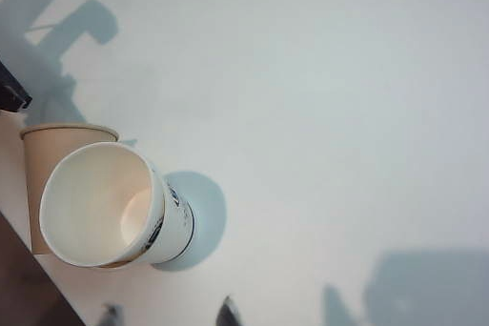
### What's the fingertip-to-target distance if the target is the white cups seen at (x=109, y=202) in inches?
9.9

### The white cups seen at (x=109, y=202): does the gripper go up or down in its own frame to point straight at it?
down

